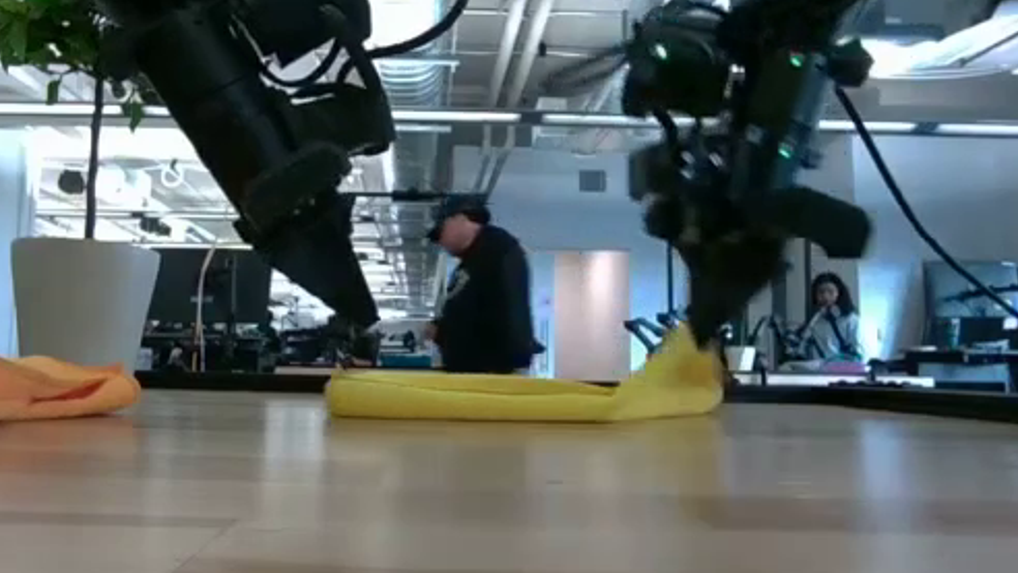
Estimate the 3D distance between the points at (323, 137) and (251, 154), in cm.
7.3
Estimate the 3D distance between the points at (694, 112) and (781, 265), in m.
0.12
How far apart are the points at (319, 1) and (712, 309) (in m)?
0.32
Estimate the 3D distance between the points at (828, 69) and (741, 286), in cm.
14.9
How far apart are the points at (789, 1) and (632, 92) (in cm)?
10.7
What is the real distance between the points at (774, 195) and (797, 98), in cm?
10.3
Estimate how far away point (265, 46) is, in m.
0.40
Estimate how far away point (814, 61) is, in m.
0.43
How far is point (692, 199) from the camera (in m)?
0.47
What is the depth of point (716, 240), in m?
0.43
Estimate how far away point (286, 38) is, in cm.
38.9
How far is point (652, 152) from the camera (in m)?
0.43
